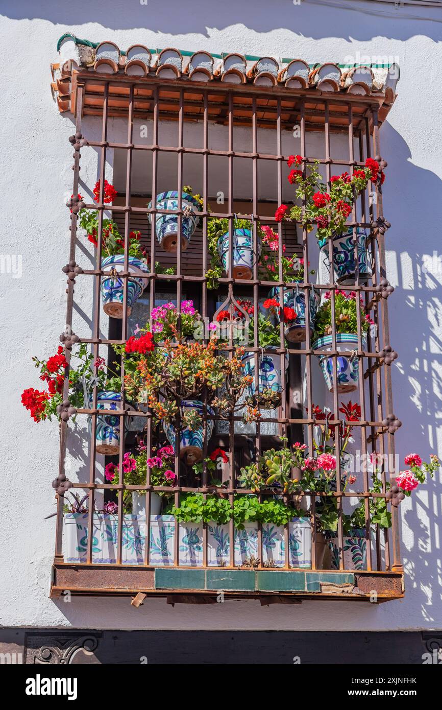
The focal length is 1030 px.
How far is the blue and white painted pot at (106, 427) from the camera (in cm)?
618.8
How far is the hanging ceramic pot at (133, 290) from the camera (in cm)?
643.4
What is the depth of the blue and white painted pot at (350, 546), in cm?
613.7
